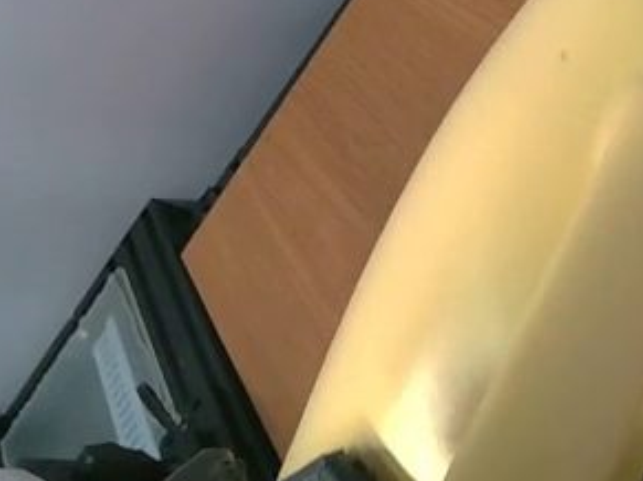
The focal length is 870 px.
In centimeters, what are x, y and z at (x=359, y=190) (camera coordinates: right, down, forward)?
(2.6, -3.4, 58.2)

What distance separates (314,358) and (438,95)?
18.8 cm

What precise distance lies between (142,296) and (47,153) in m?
0.14

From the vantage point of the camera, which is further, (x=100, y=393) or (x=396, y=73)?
(x=100, y=393)

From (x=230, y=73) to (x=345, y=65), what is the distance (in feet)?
0.47

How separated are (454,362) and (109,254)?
2.436 ft

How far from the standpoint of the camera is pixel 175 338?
69.7 cm

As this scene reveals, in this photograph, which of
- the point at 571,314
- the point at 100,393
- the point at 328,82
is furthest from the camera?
the point at 100,393

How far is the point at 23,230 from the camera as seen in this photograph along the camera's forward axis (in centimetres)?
76.3

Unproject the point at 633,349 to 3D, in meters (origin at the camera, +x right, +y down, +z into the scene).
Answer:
(0.029, 0.010, 0.078)

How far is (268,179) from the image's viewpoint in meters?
0.66

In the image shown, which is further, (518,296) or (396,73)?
(396,73)

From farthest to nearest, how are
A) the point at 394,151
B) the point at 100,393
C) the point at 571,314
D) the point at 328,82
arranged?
the point at 100,393, the point at 328,82, the point at 394,151, the point at 571,314

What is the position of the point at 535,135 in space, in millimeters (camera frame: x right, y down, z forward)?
(25, -12, 98)

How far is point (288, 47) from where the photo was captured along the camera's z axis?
0.74m

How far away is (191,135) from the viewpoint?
0.76m

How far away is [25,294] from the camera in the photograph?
808 mm

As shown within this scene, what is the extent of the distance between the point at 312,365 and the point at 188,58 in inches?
11.23

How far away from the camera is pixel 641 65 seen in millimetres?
94

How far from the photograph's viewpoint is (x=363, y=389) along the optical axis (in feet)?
0.37

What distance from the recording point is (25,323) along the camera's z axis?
0.83 metres

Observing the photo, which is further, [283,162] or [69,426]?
[69,426]
